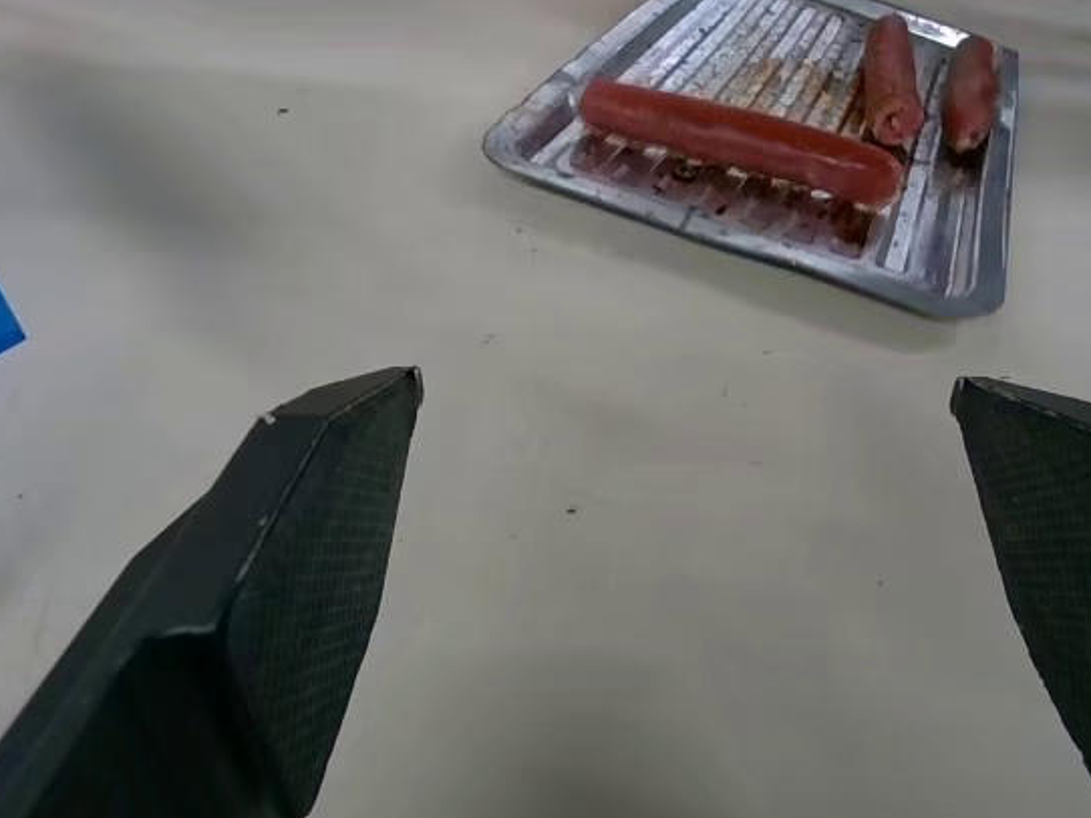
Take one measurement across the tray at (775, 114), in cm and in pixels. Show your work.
True size: about 14.7 cm
Edge pixels: (587, 49), (1009, 195)
Size in pixels = sqrt((1009 - 587)^2 + (195 - 49)^2) = 447 px
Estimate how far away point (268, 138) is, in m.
0.227
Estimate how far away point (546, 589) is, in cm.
13.0
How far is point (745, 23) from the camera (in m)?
0.326
